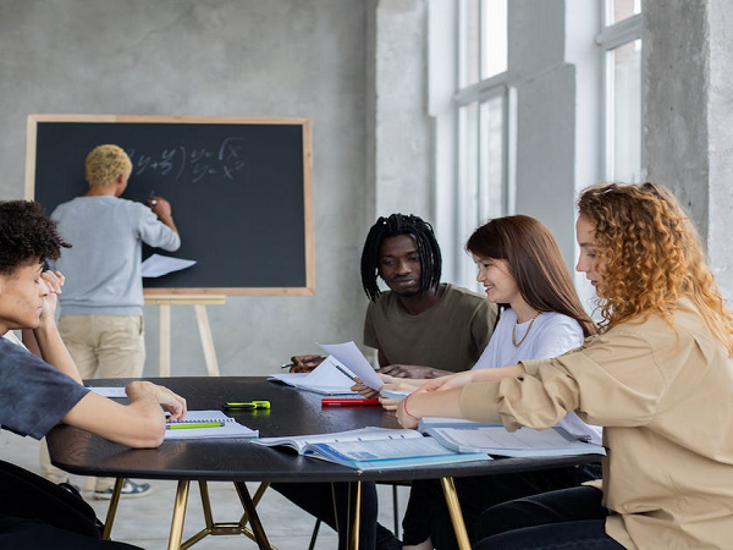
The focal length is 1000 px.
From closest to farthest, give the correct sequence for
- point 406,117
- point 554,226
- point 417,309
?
1. point 417,309
2. point 554,226
3. point 406,117

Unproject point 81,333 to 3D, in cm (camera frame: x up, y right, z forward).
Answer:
(-26, -126, 439)

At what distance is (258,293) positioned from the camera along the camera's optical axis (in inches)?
194

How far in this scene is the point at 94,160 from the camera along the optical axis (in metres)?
4.46

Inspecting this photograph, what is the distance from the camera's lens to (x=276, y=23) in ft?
22.7

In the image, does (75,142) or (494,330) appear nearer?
(494,330)

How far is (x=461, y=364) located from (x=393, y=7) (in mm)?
3943

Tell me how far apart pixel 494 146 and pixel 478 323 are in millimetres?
2810

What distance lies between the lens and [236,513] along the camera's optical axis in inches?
164

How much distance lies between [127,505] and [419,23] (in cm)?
378

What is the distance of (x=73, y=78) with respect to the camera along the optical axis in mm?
6692

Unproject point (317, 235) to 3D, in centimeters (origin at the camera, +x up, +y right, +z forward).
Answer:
(28, -35, 701)

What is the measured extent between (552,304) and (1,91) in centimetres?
514

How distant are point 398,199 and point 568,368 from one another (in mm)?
4945

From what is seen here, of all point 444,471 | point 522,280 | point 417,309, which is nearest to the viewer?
point 444,471

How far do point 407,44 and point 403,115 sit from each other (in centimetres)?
47

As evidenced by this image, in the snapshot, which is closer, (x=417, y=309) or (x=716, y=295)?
(x=716, y=295)

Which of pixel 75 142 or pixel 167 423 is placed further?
pixel 75 142

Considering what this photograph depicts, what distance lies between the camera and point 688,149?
9.61ft

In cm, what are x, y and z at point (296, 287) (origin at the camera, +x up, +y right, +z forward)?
(-6, -35, 491)

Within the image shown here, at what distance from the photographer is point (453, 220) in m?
6.52

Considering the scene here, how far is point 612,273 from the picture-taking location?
178 cm

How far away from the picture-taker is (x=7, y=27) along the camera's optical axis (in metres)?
6.63
